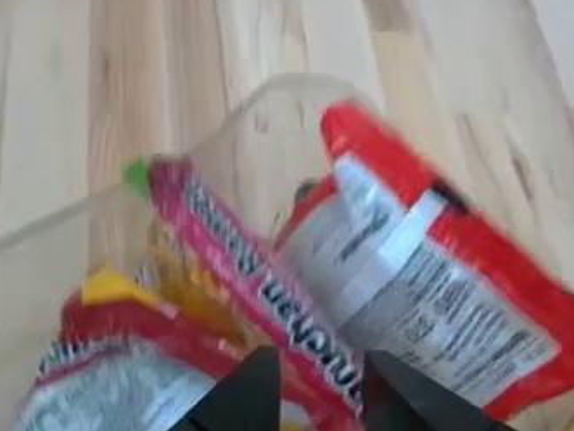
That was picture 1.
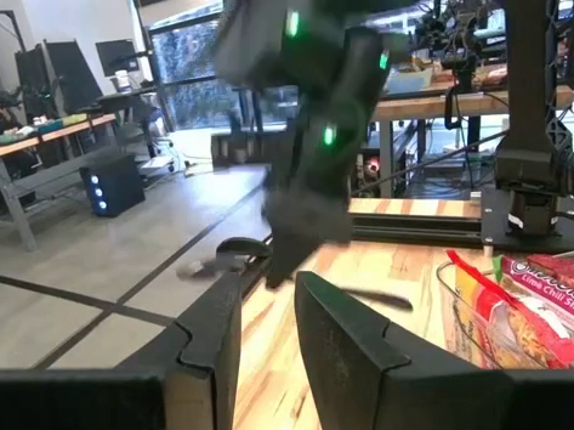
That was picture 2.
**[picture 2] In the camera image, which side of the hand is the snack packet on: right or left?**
right

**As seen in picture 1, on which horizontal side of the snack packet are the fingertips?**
left

